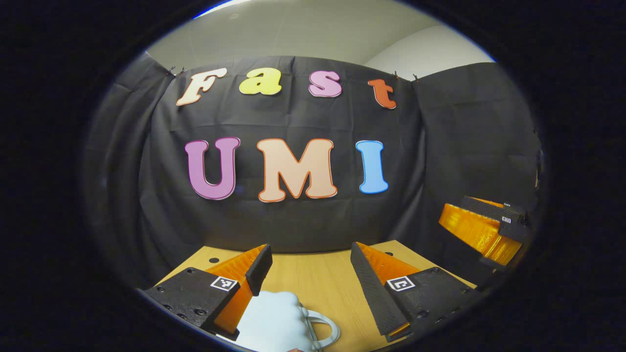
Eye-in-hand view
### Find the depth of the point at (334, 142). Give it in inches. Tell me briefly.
Maybe 27.3 inches.

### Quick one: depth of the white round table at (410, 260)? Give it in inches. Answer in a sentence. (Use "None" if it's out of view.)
None

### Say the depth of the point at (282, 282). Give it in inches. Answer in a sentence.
The depth is 18.9 inches.

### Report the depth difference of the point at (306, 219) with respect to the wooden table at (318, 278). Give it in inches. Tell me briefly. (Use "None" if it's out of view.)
6.5 inches behind.

